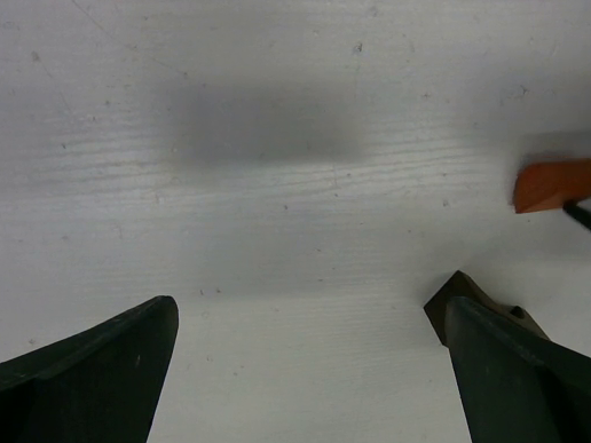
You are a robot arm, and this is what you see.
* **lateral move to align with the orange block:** Right 11.8 centimetres
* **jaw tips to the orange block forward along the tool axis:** 8.1 centimetres
